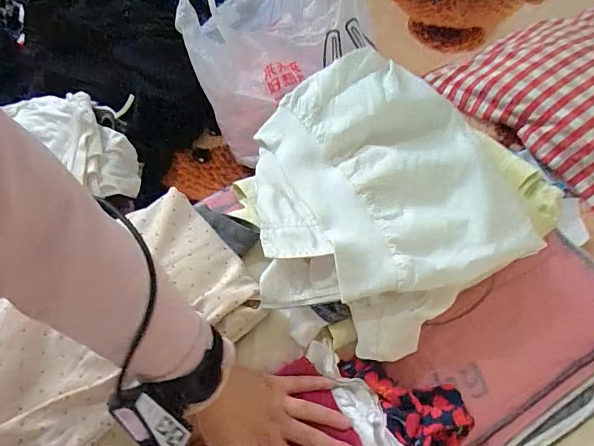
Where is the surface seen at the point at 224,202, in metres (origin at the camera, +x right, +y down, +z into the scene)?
(-0.101, -0.028, 0.596)

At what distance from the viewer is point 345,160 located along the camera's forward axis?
0.48 metres

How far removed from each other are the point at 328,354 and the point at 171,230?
222 millimetres

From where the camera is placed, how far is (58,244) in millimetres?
272

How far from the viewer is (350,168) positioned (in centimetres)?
46.7

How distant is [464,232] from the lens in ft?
1.40

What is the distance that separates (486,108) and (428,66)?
0.474 ft

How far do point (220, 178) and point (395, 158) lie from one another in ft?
1.06

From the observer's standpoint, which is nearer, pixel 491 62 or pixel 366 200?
pixel 366 200

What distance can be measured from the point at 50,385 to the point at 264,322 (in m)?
0.21

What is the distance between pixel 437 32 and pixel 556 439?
69.0 centimetres

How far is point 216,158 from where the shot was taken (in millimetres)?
718

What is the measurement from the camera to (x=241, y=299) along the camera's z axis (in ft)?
1.47

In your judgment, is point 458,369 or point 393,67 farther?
point 393,67

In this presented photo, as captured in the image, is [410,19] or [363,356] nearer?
[363,356]

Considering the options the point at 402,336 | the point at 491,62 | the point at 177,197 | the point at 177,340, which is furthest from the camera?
the point at 491,62

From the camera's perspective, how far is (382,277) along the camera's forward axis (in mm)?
407

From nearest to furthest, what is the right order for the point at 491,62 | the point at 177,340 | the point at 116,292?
1. the point at 116,292
2. the point at 177,340
3. the point at 491,62

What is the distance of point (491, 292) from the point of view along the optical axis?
0.49m

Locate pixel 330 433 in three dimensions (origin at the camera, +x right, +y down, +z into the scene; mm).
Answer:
(34, 208, 424)

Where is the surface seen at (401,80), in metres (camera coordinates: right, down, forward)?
(0.125, -0.171, 0.516)

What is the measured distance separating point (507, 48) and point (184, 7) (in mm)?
524

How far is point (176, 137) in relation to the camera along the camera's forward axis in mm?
748
